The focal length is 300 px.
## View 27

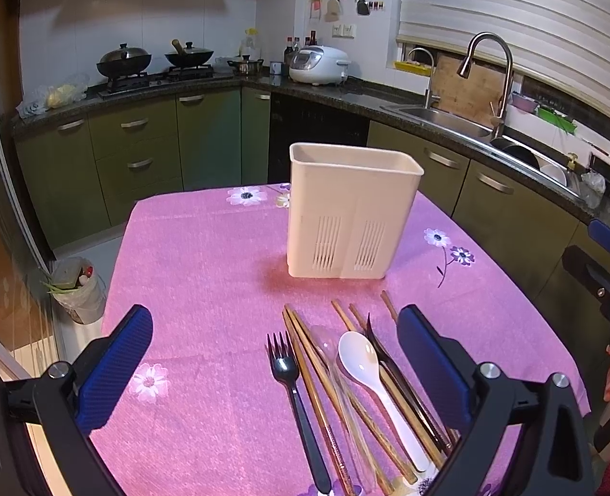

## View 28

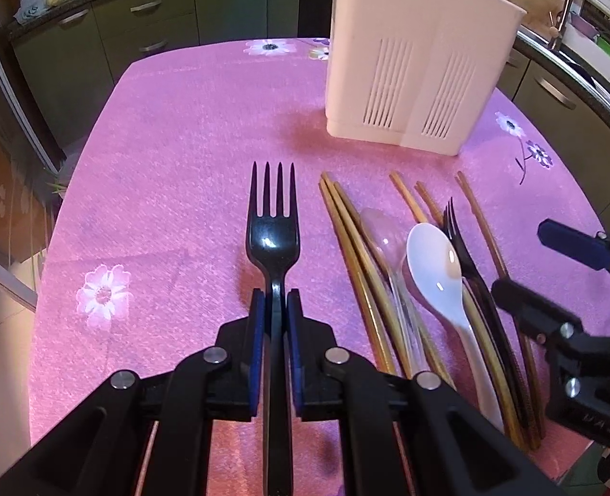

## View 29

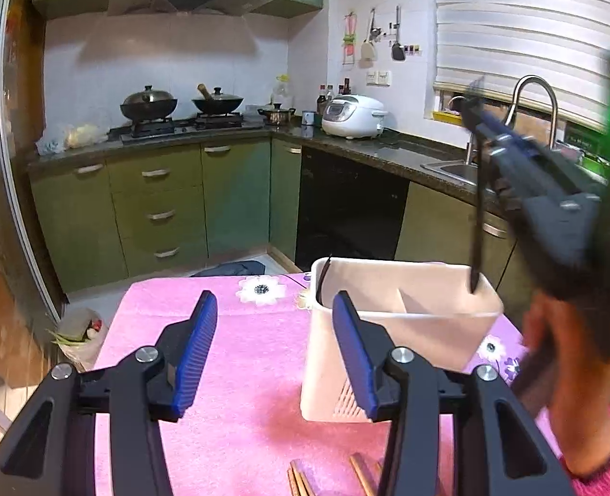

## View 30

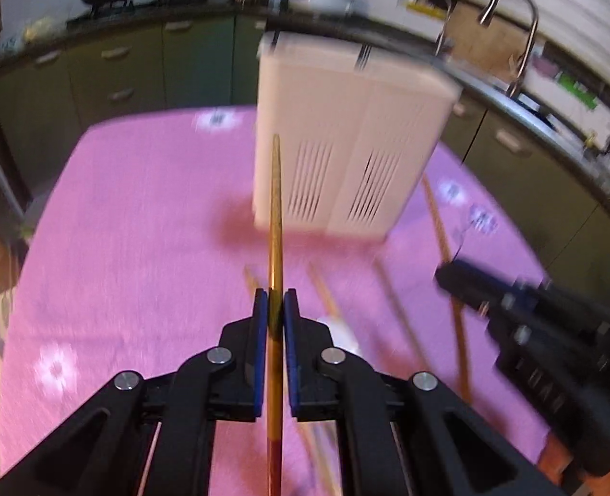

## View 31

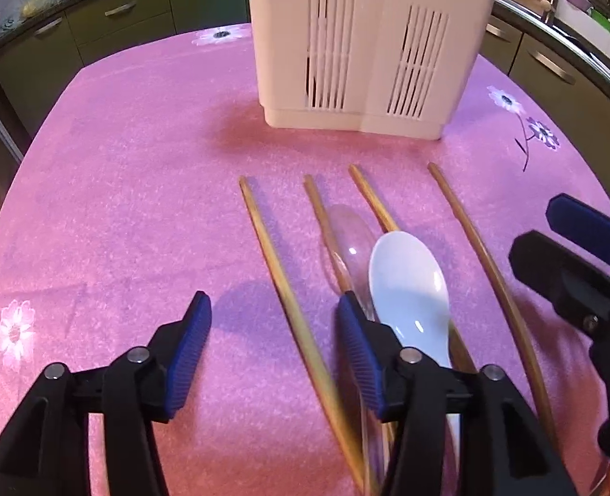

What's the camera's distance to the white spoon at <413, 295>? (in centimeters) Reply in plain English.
The image puts the white spoon at <413, 295> at a depth of 12.4 centimeters.
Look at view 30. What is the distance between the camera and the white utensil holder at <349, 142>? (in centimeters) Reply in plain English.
The estimated depth of the white utensil holder at <349, 142> from the camera is 19.9 centimeters.
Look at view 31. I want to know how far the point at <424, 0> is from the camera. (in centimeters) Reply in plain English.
From where the picture was taken, the point at <424, 0> is about 10.2 centimeters away.
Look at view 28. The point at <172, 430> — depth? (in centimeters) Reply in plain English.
The point at <172, 430> appears at a camera distance of 5.2 centimeters.
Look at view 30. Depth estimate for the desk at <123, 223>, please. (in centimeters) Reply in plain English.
The desk at <123, 223> sits 23.9 centimeters from the camera.
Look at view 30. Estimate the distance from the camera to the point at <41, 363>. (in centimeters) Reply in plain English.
Measured from the camera, the point at <41, 363> is 14.0 centimeters away.
